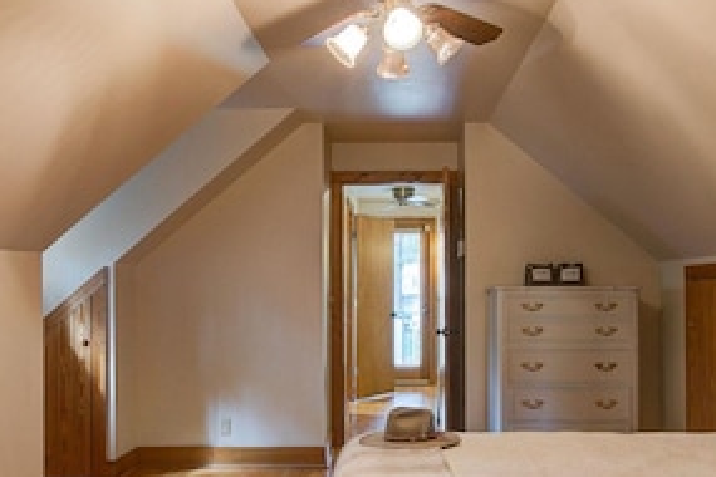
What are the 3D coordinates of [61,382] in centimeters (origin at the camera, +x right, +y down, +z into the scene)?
(-188, 93, 500)

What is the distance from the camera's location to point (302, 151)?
213 inches

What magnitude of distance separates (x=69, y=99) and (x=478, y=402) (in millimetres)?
3200

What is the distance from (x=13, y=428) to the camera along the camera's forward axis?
3.76 m

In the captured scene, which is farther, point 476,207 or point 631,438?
point 476,207

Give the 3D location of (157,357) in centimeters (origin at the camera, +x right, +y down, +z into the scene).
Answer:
(-137, 84, 538)

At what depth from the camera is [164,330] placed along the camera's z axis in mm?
5396

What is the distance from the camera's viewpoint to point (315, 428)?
5.27 m

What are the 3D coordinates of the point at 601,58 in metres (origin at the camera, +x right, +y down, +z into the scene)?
(1.01, -0.73, 3.21)

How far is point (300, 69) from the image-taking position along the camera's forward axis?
13.2 feet

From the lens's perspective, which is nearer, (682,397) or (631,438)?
(631,438)

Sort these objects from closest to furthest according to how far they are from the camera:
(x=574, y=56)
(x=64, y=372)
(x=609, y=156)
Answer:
(x=574, y=56) < (x=609, y=156) < (x=64, y=372)

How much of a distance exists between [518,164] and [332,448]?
2352 millimetres

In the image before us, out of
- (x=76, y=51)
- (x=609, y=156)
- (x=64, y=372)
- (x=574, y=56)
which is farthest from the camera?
(x=64, y=372)

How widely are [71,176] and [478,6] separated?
186 centimetres

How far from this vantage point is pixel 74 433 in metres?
4.99

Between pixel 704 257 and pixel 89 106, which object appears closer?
pixel 89 106

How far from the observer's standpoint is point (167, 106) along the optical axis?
11.6 ft

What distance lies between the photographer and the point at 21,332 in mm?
3870

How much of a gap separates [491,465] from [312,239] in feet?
9.73

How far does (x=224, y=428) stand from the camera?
209 inches

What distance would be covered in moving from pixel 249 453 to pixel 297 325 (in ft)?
3.08

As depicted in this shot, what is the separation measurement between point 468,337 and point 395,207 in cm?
446
